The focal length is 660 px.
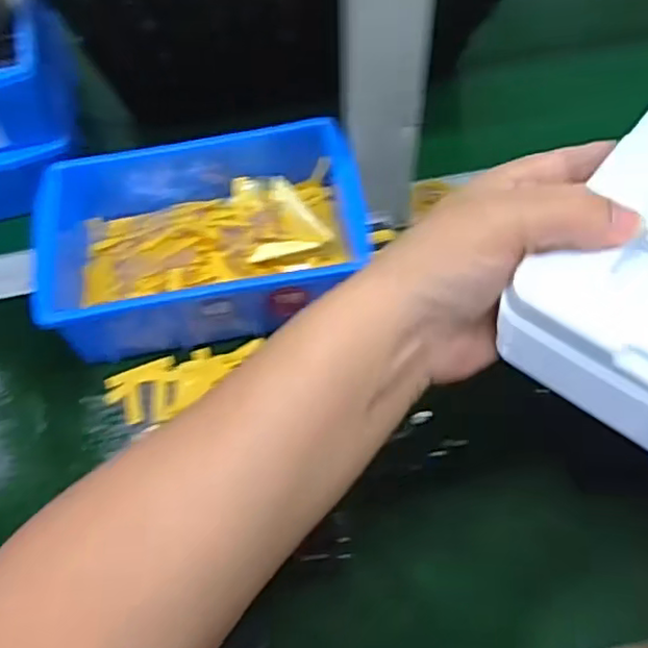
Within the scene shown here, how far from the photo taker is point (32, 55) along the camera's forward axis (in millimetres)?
434

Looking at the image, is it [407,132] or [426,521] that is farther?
[407,132]

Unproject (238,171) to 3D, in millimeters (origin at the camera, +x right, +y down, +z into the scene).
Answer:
(-63, -111, 482)

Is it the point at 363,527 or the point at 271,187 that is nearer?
the point at 363,527

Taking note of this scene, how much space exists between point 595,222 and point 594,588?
224 millimetres

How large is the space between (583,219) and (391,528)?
0.206 m

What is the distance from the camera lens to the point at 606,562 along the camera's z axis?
1.162 ft

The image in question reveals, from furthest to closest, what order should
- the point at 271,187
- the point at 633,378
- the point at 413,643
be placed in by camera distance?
the point at 271,187 > the point at 413,643 > the point at 633,378

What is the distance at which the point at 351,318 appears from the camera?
0.803 ft

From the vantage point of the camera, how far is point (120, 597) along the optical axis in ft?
0.731

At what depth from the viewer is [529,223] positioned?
0.725ft

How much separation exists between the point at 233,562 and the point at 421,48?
0.286 meters

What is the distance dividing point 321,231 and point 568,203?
9.39 inches

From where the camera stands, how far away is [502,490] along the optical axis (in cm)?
37.4

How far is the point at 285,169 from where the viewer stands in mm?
482

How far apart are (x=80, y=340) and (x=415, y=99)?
0.248m

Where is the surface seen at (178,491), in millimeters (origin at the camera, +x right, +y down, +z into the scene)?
(-52, 60, 235)

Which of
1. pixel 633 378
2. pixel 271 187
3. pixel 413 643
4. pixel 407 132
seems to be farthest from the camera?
pixel 271 187

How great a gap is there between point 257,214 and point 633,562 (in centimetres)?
32.2

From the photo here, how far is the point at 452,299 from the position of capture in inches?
9.29

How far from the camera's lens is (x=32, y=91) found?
17.29 inches

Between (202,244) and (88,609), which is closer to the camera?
(88,609)

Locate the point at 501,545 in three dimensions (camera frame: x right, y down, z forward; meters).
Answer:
(0.097, 0.121, 0.362)
